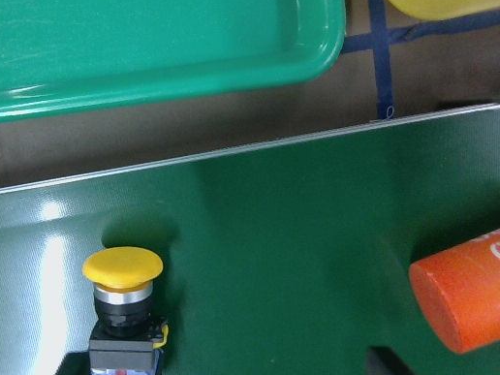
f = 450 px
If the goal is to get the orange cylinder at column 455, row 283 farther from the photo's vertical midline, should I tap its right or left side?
left

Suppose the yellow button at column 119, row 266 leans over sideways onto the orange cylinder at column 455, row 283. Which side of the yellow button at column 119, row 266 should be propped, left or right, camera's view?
right

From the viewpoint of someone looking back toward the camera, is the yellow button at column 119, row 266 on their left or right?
right

